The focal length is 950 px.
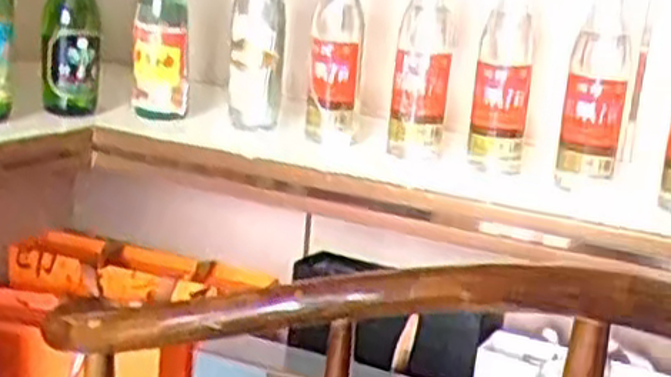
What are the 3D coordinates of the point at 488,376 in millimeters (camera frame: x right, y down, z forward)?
(194, 237, 1180)

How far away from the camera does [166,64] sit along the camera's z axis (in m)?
1.22

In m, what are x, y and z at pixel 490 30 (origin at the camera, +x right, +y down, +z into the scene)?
(0.186, -0.189, 1.125)

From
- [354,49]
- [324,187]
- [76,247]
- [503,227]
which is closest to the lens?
[503,227]

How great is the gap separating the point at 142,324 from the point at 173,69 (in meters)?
0.53

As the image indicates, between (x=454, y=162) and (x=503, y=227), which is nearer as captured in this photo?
(x=503, y=227)

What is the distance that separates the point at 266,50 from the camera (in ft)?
3.88

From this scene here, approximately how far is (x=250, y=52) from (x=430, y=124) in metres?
0.24

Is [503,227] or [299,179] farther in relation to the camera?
[299,179]

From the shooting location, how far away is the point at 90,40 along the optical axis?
1.18 m

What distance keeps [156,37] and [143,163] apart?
0.16 m

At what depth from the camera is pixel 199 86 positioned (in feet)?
5.21

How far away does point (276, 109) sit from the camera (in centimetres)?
122.5

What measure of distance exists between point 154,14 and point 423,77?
365 mm

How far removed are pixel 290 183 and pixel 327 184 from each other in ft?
0.17

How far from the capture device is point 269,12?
116.9 centimetres

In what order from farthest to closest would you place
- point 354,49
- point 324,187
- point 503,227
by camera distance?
1. point 354,49
2. point 324,187
3. point 503,227

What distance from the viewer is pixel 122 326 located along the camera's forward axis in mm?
764

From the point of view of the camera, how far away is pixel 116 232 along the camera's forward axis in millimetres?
1644

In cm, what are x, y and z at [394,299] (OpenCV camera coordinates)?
(4.4, 8.3, 70.4)

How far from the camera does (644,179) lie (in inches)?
41.29

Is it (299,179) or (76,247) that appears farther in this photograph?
(76,247)

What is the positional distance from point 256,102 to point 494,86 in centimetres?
31.2
